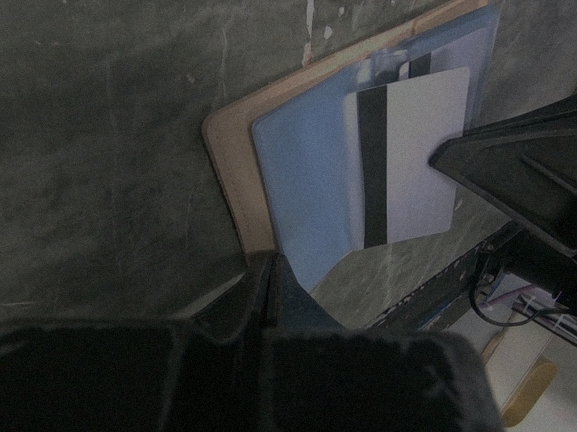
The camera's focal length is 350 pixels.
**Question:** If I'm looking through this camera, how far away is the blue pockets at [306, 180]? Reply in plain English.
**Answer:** I'd say 5.5in.

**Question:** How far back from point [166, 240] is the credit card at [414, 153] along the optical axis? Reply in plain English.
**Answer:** My estimate is 1.5in.

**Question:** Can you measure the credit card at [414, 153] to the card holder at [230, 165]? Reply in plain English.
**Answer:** It comes to 3.4in.

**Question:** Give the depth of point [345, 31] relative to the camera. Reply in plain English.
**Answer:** Maybe 5.1in.

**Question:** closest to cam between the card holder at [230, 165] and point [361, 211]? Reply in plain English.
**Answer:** The card holder at [230, 165], by the look of it.

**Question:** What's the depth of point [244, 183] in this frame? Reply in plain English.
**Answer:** It's roughly 4.9in from the lens.

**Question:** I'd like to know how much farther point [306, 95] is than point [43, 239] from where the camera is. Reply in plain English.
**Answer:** Depth difference is 1.1in.

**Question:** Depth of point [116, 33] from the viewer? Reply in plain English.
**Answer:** It's about 3.3in away.

